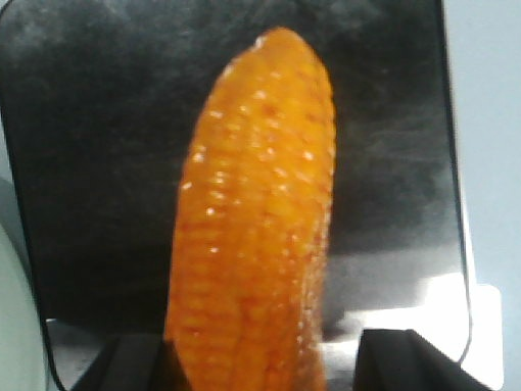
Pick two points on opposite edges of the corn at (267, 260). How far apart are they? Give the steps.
True size ≈ 3.7 cm
Opposite edges: (172, 255), (324, 264)
Size in the image = sqrt((324 - 172)^2 + (264 - 255)^2) = 152 px
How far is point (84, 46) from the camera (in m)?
0.153
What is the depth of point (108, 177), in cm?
15.7
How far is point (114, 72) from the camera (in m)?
0.153
